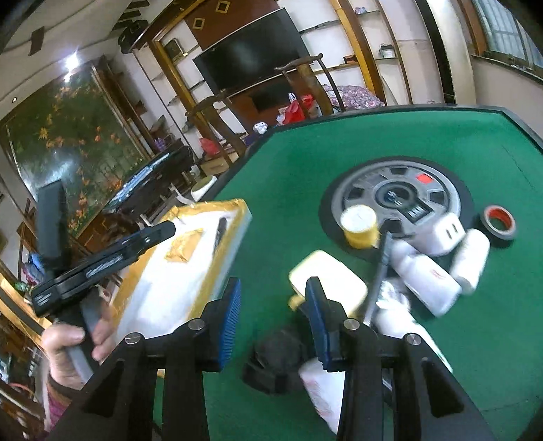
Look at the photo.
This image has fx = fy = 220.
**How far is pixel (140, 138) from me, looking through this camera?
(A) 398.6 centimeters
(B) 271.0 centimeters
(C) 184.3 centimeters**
B

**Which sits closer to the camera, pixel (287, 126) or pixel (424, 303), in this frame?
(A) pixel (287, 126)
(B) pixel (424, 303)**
B

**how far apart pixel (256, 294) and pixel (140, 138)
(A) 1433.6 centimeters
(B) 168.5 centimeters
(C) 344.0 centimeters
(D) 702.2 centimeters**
C

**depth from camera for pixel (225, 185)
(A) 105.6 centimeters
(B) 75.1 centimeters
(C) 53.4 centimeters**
C

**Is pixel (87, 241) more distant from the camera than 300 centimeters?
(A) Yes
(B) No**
B

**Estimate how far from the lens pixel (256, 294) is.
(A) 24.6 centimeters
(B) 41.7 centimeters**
A

